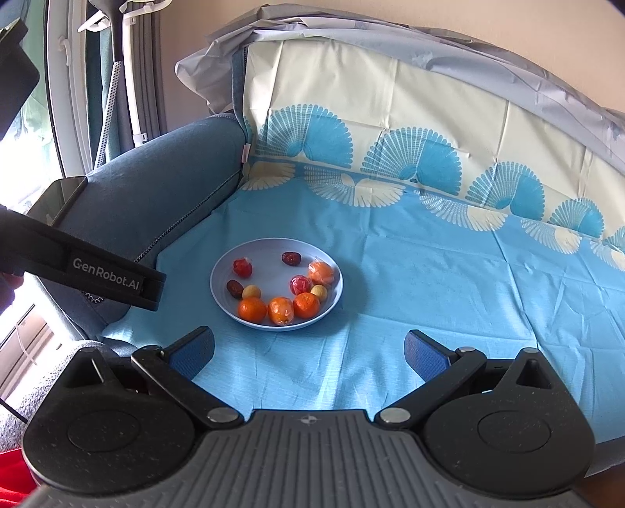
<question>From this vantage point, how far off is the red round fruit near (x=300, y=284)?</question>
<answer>Depth: 42.1 centimetres.</answer>
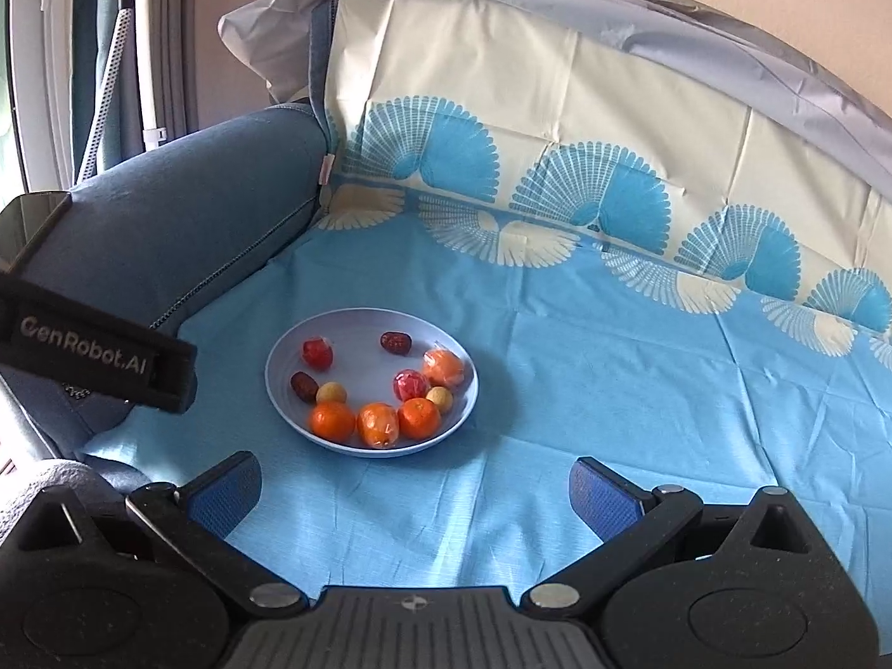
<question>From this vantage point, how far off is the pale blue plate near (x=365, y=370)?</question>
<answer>Depth: 46.8 centimetres.</answer>
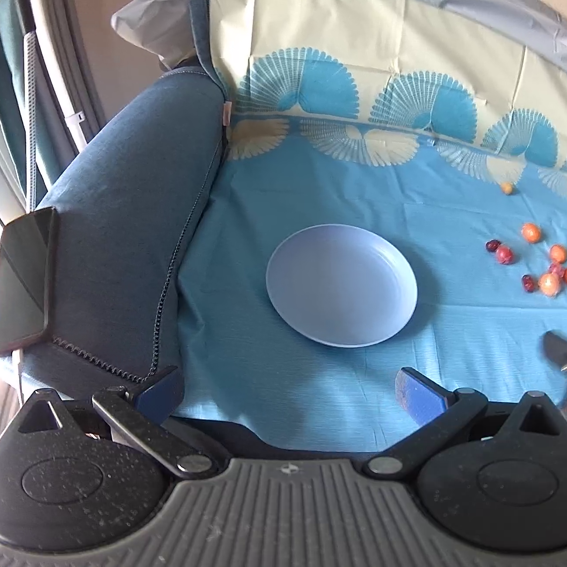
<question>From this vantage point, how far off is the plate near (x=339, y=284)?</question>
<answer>Depth: 43.1 centimetres.</answer>
